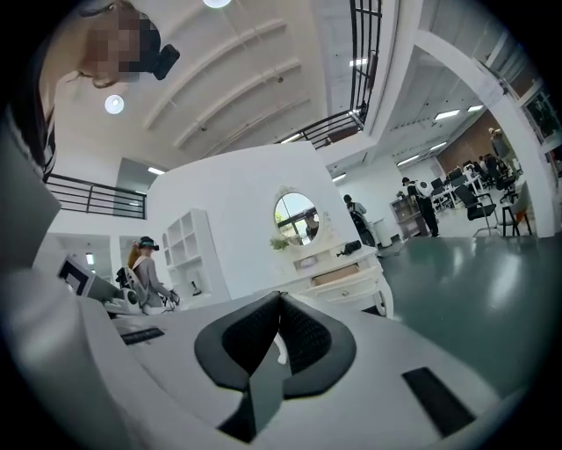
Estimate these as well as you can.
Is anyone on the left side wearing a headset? Yes, someone is.
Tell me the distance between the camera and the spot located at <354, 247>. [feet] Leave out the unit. 3.1
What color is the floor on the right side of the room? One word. Green
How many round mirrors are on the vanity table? There is one round mirror.
